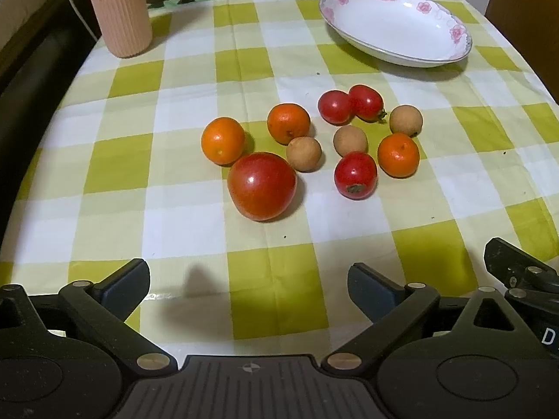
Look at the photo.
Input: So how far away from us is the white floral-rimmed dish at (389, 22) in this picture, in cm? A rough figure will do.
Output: approx. 34 centimetres
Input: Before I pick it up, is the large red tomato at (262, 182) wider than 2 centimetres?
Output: yes
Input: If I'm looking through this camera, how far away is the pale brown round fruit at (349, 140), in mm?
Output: approx. 228 millimetres
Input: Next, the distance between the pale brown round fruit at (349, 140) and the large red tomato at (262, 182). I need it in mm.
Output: approx. 84 millimetres
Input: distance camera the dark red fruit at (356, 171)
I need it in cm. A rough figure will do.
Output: approx. 20 centimetres
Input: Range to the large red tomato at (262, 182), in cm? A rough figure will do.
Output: approx. 19 centimetres
